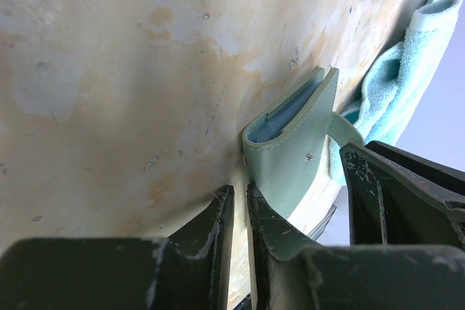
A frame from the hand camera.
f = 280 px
[request] If the hand keeps moving straight where it points, how far until the fingertips are level with the light blue towel located at (398, 77) in mm? Leave out the unit.
[reply] 169
[request] what sideways move puts the gripper in line with the light blue towel located at (398, 77) in mm?
[reply] 168 right
